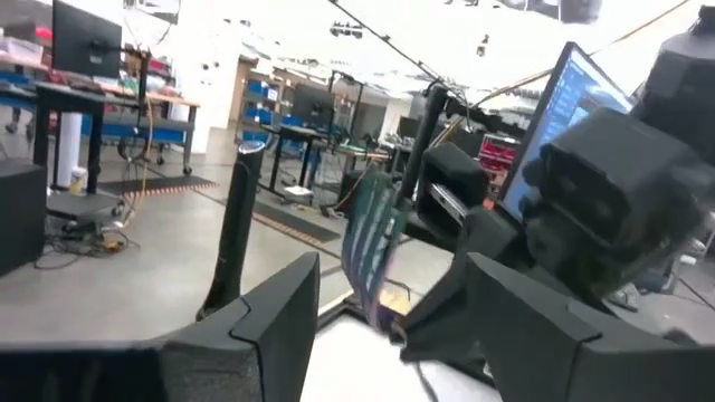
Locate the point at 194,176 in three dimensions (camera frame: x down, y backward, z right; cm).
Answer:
(-35.0, -460.2, -211.5)

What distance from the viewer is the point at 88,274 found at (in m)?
2.11

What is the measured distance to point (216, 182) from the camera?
4.62 m

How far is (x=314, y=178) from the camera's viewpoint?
16.675ft

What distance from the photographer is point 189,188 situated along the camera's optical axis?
13.829 ft

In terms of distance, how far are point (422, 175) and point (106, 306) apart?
2.19m

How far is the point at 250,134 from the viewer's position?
5.23 m

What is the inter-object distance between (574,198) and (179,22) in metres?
5.47

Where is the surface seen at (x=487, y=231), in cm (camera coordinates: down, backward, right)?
(1.4, -18.4, 6.5)

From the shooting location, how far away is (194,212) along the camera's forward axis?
351.4cm

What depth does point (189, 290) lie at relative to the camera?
220.2cm

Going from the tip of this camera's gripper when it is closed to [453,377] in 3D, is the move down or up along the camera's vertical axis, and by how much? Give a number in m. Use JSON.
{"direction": "down", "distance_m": 0.273}

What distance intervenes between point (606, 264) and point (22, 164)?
107.66 inches

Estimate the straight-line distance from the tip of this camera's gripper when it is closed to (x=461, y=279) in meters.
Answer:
0.08

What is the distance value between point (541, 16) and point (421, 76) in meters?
1.58

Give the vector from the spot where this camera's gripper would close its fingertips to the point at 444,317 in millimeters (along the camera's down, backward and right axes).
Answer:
(34, -58, 29)

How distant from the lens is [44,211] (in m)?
2.13

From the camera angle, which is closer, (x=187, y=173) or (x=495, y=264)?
(x=495, y=264)

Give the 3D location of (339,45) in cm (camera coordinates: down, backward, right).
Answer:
(-221.5, -501.8, -30.1)

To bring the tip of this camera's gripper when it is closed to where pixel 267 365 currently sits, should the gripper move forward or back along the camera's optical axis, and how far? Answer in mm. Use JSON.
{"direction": "back", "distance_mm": 47}

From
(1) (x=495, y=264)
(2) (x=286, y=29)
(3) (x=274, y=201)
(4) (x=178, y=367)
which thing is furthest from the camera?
(2) (x=286, y=29)

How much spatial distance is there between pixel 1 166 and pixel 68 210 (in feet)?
2.44

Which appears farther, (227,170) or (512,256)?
(227,170)

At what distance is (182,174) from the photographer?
4487 millimetres

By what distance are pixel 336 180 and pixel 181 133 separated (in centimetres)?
207.7

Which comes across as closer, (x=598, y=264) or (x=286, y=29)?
(x=598, y=264)

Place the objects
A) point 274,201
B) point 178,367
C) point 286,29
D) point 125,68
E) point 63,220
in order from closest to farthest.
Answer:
point 178,367 < point 63,220 < point 125,68 < point 274,201 < point 286,29
